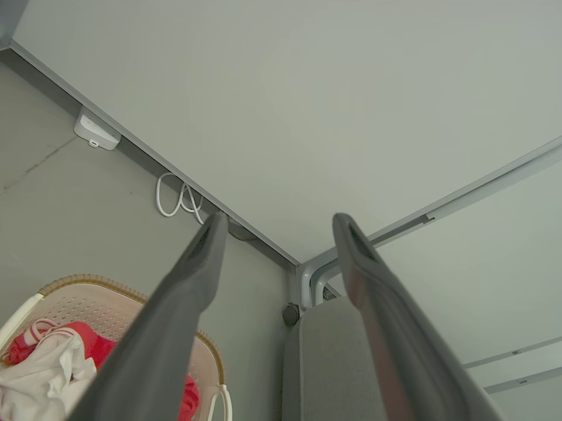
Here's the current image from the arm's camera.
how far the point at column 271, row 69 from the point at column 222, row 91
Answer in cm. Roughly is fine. approx. 11 cm
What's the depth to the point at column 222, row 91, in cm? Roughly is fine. approx. 60 cm
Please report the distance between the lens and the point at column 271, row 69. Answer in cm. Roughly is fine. approx. 56 cm
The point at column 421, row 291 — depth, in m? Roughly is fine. approx. 1.07 m
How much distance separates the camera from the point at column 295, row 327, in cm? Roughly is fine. approx. 75 cm
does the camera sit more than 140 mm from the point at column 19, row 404 yes
